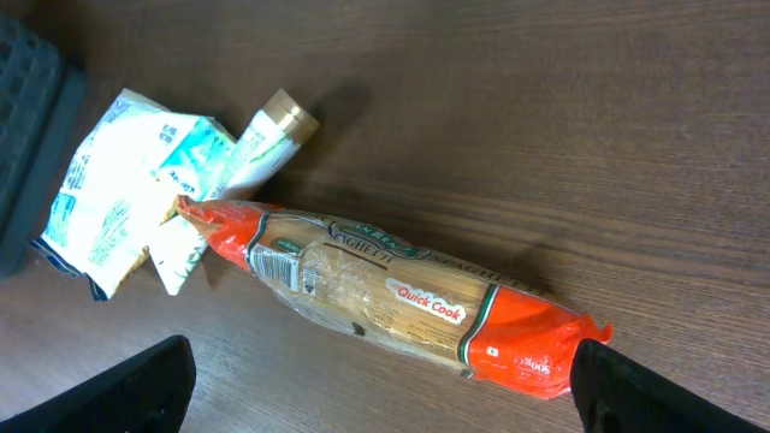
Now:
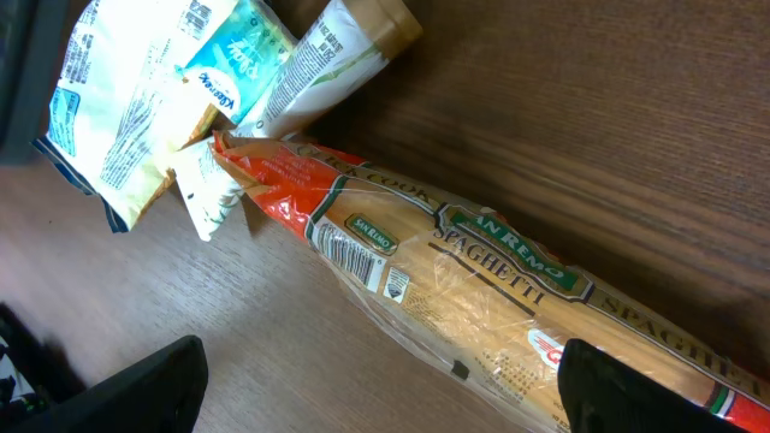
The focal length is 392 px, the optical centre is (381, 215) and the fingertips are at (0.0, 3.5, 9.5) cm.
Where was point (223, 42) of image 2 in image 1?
[186, 148]
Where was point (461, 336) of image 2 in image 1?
[350, 300]
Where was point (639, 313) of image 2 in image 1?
[456, 261]
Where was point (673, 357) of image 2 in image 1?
[469, 277]
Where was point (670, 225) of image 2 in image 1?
[481, 214]
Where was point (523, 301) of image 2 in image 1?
[380, 262]
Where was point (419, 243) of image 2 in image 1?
[317, 244]
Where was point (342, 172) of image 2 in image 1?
[267, 211]
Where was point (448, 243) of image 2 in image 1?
[334, 240]
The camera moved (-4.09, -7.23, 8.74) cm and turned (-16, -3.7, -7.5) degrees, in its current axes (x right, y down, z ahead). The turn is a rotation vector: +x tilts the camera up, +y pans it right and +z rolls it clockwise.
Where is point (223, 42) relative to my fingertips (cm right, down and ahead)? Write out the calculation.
In image 1: (186, 148)
Lens distortion: small
With the camera's turn undone = (186, 148) rotated by (16, 3.7, 7.5) degrees = (217, 4)
Parallax in y = 4 - 42 = -38 px
Pixels from centre = 4 - 215 = -211 px
Depth = (focal length * move down - pixels from centre * move ahead) / parallax = (392 * (-7.23) - (-211) * 8.74) / (-38) = (-2834.16 - (-1844.14)) / (-38) = -990.02 / (-38) = 26.1 cm
Right of the camera ≈ -10.7 cm
Down from the camera ≈ -11.6 cm
Offset = (right, down, depth) - fingertips = (-10.7, -11.6, 26.1) - (0.0, 3.5, 9.5) = (-10.7, -15.1, 16.6) cm
Between the fingers? no
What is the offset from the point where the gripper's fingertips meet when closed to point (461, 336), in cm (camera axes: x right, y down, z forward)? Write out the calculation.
In image 1: (350, 300)
Lens distortion: small
With the camera's turn undone = (350, 300) rotated by (16, 3.7, 7.5) degrees = (372, 186)
Parallax in y = 186 - 336 = -150 px
Pixels from centre = 186 - 215 = -29 px
Depth = (focal length * move down - pixels from centre * move ahead) / parallax = (392 * (-7.23) - (-29) * 8.74) / (-150) = (-2834.16 - (-253.46)) / (-150) = -2580.7 / (-150) = 17.2 cm
Right of the camera = (x - centre x) * depth / focal length = (461 - 381) * 17.2 / 392 = 3.5 cm
Down from the camera = (y - centre y) * depth / focal length = (336 - 215) * 17.2 / 392 = 5.3 cm
Offset = (right, down, depth) - fingertips = (3.5, 5.3, 17.2) - (0.0, 3.5, 9.5) = (3.5, 1.8, 7.7) cm
Between the fingers? no
